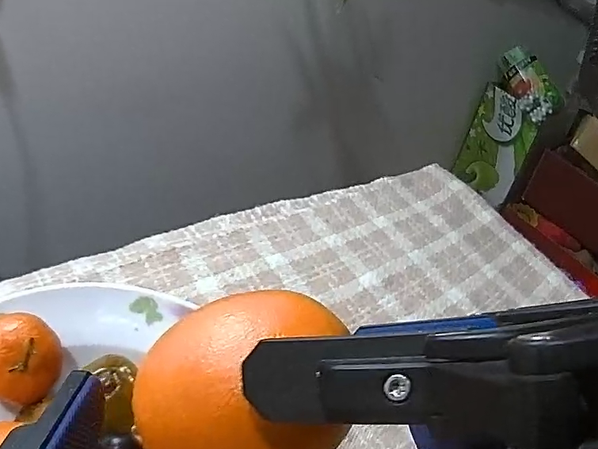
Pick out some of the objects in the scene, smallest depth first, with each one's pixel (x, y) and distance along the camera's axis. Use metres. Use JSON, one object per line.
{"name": "green fruit", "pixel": [116, 374], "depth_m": 0.181}
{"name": "green carton", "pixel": [509, 115], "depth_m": 0.690}

